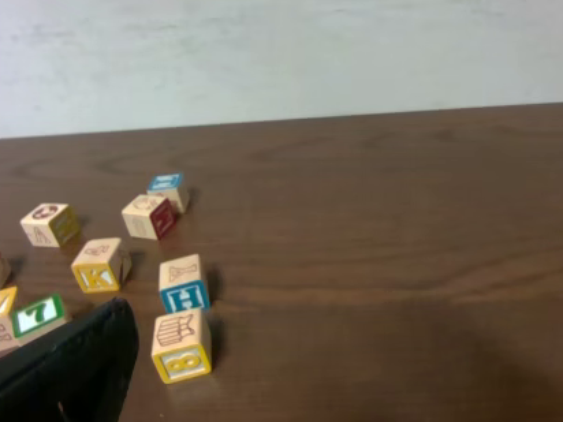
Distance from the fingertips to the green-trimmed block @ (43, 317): 29.0 cm.
